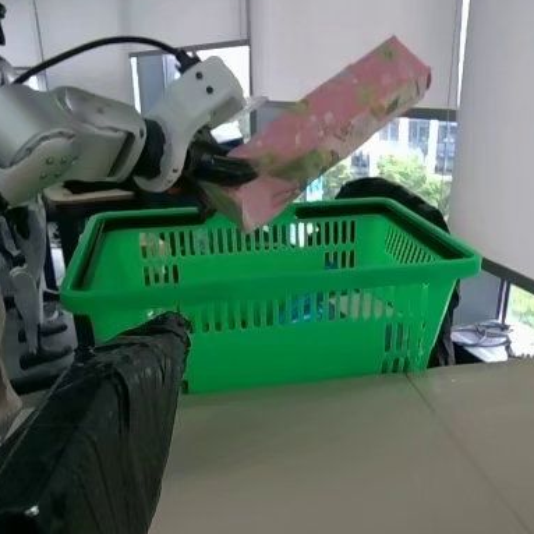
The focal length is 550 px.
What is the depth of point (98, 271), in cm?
54.1
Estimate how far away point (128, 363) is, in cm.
7.6
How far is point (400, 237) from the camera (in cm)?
68.0
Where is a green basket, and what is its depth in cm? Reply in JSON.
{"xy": [264, 321], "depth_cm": 51.5}
